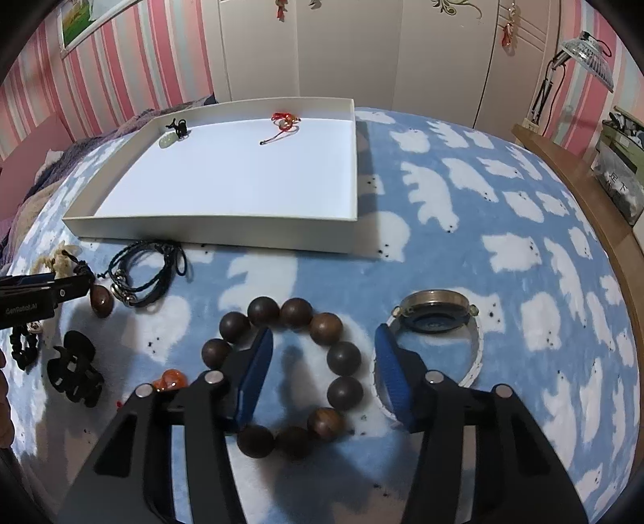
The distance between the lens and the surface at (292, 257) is 0.18 metres.
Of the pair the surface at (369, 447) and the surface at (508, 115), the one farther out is the surface at (508, 115).
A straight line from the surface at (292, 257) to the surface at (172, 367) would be 0.11 metres long.
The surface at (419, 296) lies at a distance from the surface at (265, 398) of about 0.10 metres.
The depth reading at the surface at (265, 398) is 0.12 metres.
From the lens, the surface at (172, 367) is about 0.13 metres away.
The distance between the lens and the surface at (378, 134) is 0.28 metres.
